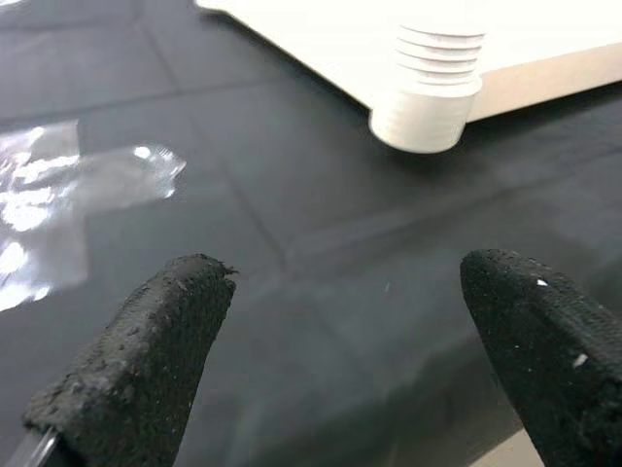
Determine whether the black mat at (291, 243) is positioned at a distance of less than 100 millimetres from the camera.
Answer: Nope.
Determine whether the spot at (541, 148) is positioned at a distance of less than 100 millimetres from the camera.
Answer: Nope.
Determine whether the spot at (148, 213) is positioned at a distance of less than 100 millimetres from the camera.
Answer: Nope.
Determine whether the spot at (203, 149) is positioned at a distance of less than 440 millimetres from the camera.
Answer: Yep.
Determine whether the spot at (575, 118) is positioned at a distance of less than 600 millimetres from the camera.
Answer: Yep.
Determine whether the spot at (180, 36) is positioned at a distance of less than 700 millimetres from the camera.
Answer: Yep.
